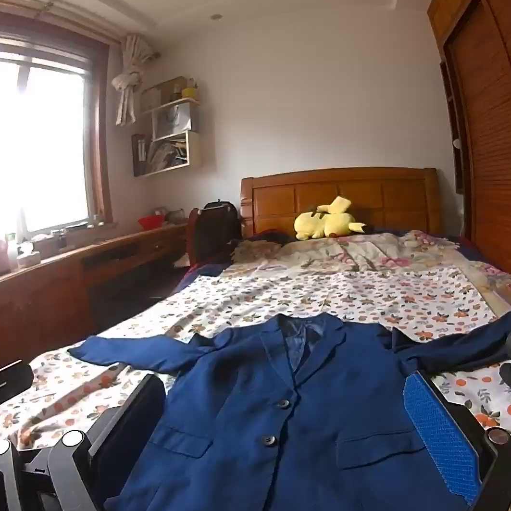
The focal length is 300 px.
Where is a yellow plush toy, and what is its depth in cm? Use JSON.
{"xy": [331, 221], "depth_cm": 188.1}
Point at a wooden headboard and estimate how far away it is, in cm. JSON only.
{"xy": [387, 197], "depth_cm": 193.8}
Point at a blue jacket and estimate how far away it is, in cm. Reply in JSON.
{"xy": [283, 466], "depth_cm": 33.5}
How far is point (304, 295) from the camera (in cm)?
106.6
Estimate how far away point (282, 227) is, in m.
2.129
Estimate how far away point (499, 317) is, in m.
0.622
